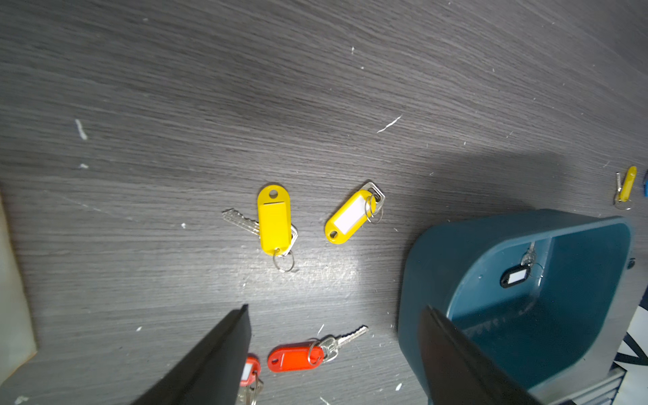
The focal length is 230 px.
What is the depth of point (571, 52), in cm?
22.8
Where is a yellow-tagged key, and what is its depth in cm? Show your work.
Position in the image: (365, 203)
Opposite edges: (330, 241), (379, 190)
Size in pixels = sqrt((379 - 330)^2 + (241 - 190)^2) = 71 px
Physical size: about 5.6 cm
Depth = focal length * physical size / size in pixels = 230 * 5.6 / 71 = 18.1 cm
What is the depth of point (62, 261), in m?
0.127
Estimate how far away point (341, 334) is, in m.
0.209
